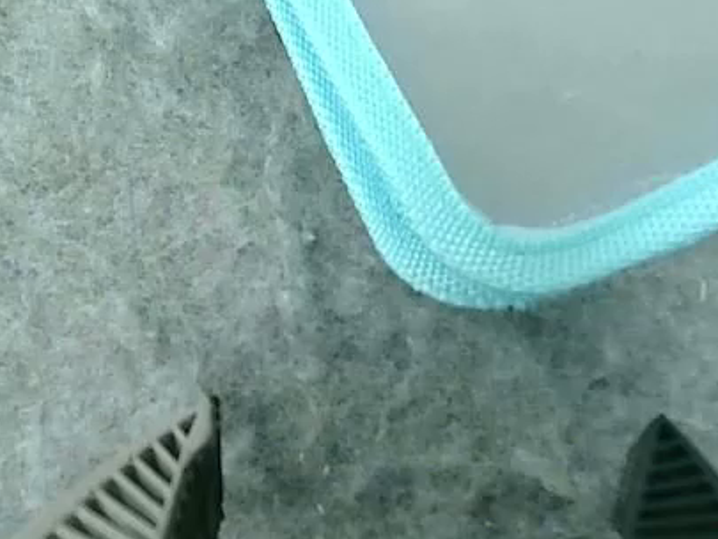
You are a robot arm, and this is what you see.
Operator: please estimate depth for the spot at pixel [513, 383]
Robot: 14.1 centimetres.
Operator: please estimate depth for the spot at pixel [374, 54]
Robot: 15.7 centimetres.
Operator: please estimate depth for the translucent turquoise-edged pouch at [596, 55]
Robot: 15.7 centimetres.
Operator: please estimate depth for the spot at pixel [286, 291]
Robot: 14.8 centimetres.
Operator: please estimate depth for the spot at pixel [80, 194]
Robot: 15.4 centimetres.
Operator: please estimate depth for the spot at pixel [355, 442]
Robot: 14.1 centimetres.
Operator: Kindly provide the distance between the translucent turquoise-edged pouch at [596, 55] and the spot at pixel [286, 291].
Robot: 7.4 centimetres.
